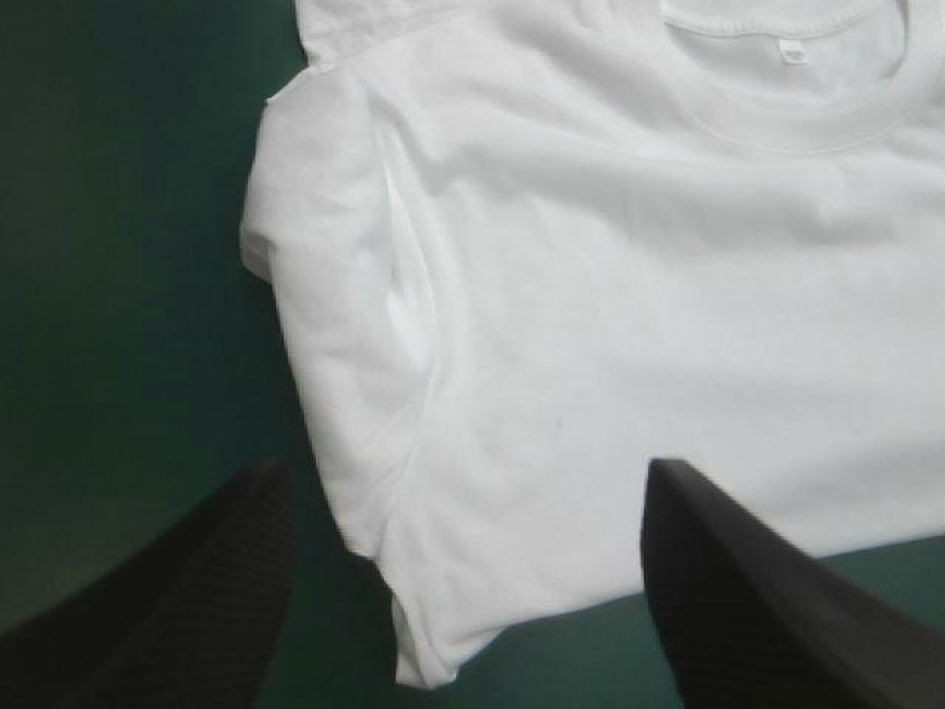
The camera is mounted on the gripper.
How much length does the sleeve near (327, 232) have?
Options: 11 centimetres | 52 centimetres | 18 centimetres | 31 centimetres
18 centimetres
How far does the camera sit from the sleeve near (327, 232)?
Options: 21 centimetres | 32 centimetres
32 centimetres
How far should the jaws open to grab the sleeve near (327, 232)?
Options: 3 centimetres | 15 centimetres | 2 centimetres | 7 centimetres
7 centimetres
